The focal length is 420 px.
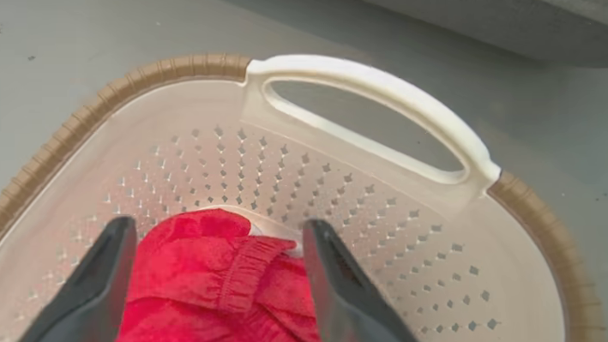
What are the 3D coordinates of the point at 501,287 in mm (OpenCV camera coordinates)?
(91, 55, 215)

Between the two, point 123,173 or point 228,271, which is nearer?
point 123,173

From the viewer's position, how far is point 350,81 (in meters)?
0.175

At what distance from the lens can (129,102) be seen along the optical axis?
183mm

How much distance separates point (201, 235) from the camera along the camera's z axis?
0.240 m

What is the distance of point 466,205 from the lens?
206mm

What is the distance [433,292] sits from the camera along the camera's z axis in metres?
0.255

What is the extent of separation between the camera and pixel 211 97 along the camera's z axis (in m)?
0.202

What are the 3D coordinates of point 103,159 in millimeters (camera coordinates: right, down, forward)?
(-94, -6, 186)

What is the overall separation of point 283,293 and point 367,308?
0.159 metres

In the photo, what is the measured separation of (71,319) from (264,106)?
15.3 centimetres

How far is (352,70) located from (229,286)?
0.126 metres

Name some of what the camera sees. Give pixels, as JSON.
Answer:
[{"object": "handle", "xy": [379, 99]}]

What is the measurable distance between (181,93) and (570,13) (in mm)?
239

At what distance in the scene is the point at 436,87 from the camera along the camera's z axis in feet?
1.352

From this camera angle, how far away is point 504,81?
42.2 cm

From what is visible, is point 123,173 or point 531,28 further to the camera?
point 531,28

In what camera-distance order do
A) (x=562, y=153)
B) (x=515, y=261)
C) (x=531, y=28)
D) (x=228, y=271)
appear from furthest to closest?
(x=562, y=153)
(x=531, y=28)
(x=228, y=271)
(x=515, y=261)
